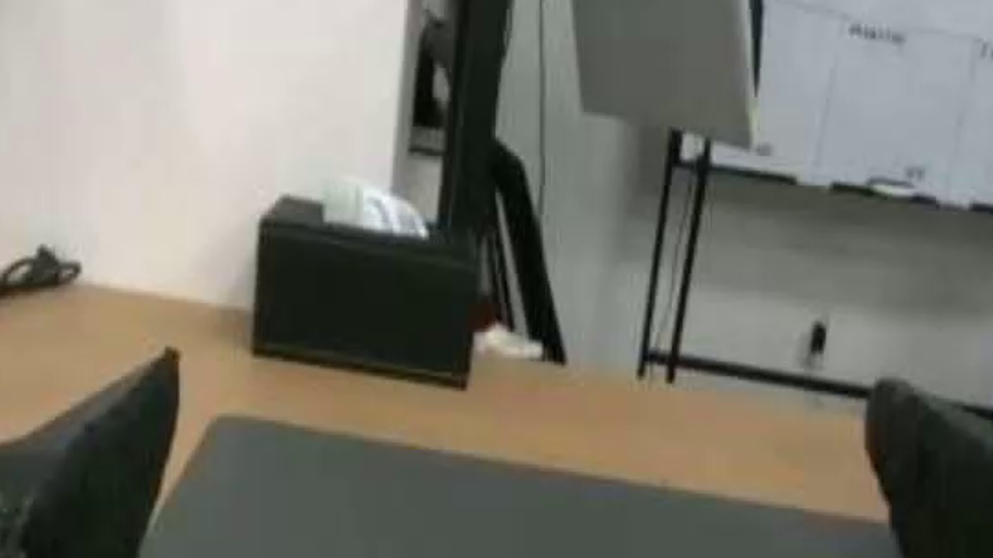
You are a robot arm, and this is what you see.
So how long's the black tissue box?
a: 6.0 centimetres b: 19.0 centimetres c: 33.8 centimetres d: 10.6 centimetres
b

